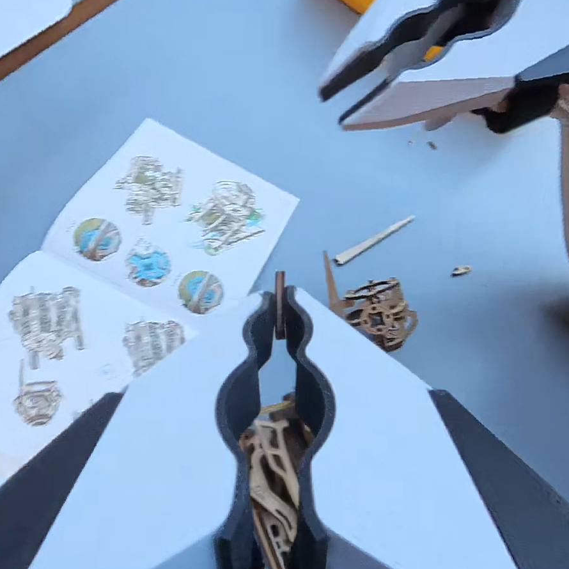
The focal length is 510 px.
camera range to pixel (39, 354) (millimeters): 317
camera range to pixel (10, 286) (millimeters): 331
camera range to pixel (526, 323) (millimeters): 450
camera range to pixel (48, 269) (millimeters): 345
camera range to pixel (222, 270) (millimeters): 379
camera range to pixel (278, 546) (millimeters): 293
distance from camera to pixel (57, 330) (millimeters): 325
